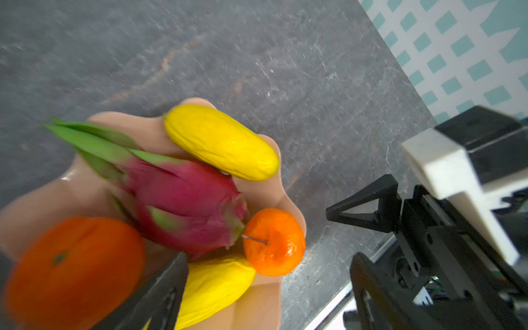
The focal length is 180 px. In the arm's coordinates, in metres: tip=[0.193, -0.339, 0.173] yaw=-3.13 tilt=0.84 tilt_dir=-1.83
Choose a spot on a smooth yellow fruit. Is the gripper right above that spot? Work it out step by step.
Smooth yellow fruit: pixel (202, 129)
Going straight down, the gripper lands at: (234, 246)
Gap right in the picture ≈ -0.042 m
Gap up in the picture ≈ 0.099 m
Picture right, in the arm's axes = (cos(yaw), sin(yaw)) = (cos(-3.13), sin(-3.13)) = (-1.000, -0.012)
Picture up, in the arm's axes = (-sin(yaw), cos(yaw)) = (0.012, -1.000)
Move = gap right · picture right + gap up · picture up = -0.042 · (-1.000, -0.012) + 0.099 · (0.012, -1.000) = (0.043, -0.098) m
Target = tip + move = (0.193, -0.339) + (0.043, -0.098) = (0.236, -0.437) m
Distance to move = √(0.043² + (-0.098)²) = 0.107 m
Lined up (within 0.02 m)? 0.107 ≥ 0.02, so no
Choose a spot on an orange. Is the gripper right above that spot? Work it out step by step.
Orange: pixel (274, 258)
Going straight down, the gripper lands at: (234, 246)
Gap right in the picture ≈ 0.032 m
Gap up in the picture ≈ -0.007 m
Picture right, in the arm's axes = (cos(yaw), sin(yaw)) = (cos(-3.13), sin(-3.13)) = (-1.000, -0.012)
Picture up, in the arm's axes = (-sin(yaw), cos(yaw)) = (0.012, -1.000)
Move = gap right · picture right + gap up · picture up = 0.032 · (-1.000, -0.012) + (-0.007) · (0.012, -1.000) = (-0.032, 0.007) m
Target = tip + move = (0.193, -0.339) + (-0.032, 0.007) = (0.161, -0.332) m
Distance to move = √((-0.032)² + 0.007²) = 0.033 m
Lined up (within 0.02 m)? 0.033 ≥ 0.02, so no
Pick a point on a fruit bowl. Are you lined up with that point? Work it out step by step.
Fruit bowl: pixel (76, 195)
Going straight down, the gripper lands at: (234, 246)
Gap right in the picture ≈ -0.151 m
Gap up in the picture ≈ 0.046 m
Picture right, in the arm's axes = (cos(yaw), sin(yaw)) = (cos(-3.13), sin(-3.13)) = (-1.000, -0.012)
Picture up, in the arm's axes = (-sin(yaw), cos(yaw)) = (0.012, -1.000)
Move = gap right · picture right + gap up · picture up = -0.151 · (-1.000, -0.012) + 0.046 · (0.012, -1.000) = (0.152, -0.044) m
Target = tip + move = (0.193, -0.339) + (0.152, -0.044) = (0.345, -0.383) m
Distance to move = √(0.152² + (-0.044)²) = 0.158 m
Lined up (within 0.02 m)? 0.158 ≥ 0.02, so no
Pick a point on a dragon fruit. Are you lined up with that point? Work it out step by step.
Dragon fruit: pixel (189, 202)
Going straight down, the gripper lands at: (234, 246)
Gap right in the picture ≈ -0.046 m
Gap up in the picture ≈ 0.038 m
Picture right, in the arm's axes = (cos(yaw), sin(yaw)) = (cos(-3.13), sin(-3.13)) = (-1.000, -0.012)
Picture up, in the arm's axes = (-sin(yaw), cos(yaw)) = (0.012, -1.000)
Move = gap right · picture right + gap up · picture up = -0.046 · (-1.000, -0.012) + 0.038 · (0.012, -1.000) = (0.046, -0.037) m
Target = tip + move = (0.193, -0.339) + (0.046, -0.037) = (0.239, -0.376) m
Distance to move = √(0.046² + (-0.037)²) = 0.059 m
Lined up (within 0.02 m)? 0.059 ≥ 0.02, so no
